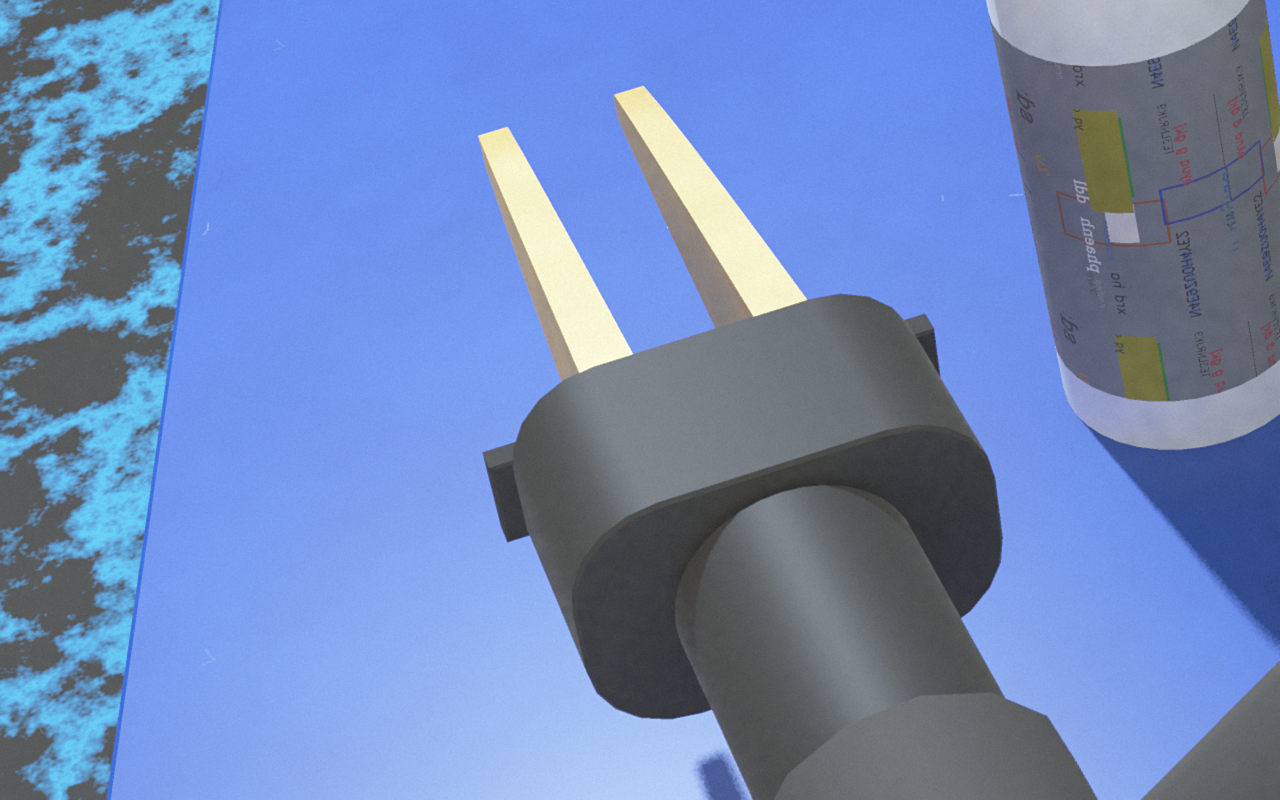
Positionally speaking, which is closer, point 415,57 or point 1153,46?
point 1153,46

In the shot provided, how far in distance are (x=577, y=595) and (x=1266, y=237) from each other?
0.230 metres

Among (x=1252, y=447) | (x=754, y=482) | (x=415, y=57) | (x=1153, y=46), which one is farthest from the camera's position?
(x=415, y=57)

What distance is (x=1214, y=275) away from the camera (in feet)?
2.487

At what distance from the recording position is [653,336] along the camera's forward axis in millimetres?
867

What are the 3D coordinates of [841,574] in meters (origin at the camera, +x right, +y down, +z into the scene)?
(0.034, 0.030, 0.579)

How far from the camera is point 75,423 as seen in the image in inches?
81.69

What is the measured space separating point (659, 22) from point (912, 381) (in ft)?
1.237

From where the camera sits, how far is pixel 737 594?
1.924ft

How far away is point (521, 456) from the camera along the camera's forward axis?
63.0 cm

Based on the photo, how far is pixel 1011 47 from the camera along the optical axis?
73.5 centimetres

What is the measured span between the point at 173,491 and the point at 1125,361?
0.247 m

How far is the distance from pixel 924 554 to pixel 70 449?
1.508m

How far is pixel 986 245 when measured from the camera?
2.833 feet

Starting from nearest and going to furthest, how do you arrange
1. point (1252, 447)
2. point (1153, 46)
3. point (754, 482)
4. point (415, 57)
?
point (754, 482) → point (1153, 46) → point (1252, 447) → point (415, 57)

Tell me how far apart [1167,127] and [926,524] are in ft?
0.502

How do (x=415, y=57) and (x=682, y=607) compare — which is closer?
(x=682, y=607)

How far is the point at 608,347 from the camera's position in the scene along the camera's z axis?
64.5 centimetres

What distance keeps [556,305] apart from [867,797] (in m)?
0.159

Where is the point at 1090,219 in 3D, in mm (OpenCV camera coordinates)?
(99, -40, 752)

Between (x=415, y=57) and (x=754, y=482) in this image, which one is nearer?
(x=754, y=482)

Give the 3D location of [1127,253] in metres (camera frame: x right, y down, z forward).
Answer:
(0.108, -0.032, 0.754)

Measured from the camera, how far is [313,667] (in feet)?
2.632
